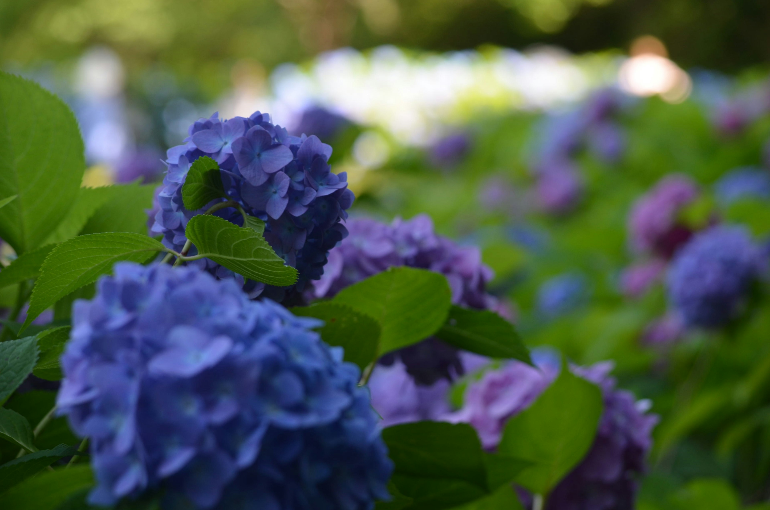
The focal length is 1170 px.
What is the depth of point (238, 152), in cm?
60.4
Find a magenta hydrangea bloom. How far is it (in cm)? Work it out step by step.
Position in the image: (661, 216)
Edges: (644, 251), (681, 175)
Apparent span = √((681 − 644)² + (251 − 175)²) = 85 px
Real span ≈ 13.0 cm
Distance = focal length × real span ÷ apparent span = 1170 × 13.0 ÷ 85 = 178.9 cm
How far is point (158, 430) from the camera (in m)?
0.495
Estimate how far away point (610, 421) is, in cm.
83.3
